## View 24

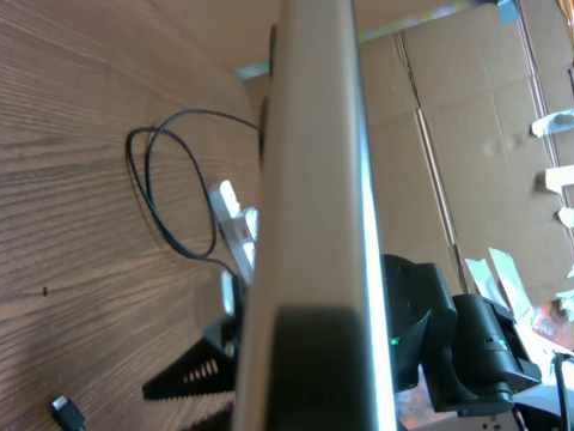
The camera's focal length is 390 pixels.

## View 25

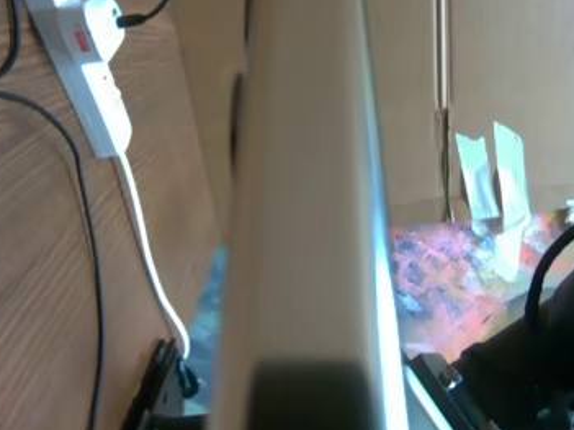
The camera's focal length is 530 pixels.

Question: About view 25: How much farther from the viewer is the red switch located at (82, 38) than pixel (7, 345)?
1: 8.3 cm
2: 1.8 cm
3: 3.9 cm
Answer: 1

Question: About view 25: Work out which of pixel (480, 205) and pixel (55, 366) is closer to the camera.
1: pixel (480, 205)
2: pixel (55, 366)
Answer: 2

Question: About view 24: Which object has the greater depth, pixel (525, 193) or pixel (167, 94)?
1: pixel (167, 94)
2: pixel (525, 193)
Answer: 2

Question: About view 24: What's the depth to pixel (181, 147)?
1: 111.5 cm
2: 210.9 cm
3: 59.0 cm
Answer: 3

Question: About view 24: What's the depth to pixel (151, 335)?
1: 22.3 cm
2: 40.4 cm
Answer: 2

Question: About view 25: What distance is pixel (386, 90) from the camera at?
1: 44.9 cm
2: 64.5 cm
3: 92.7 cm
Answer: 3

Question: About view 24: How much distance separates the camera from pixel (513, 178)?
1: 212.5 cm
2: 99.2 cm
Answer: 2

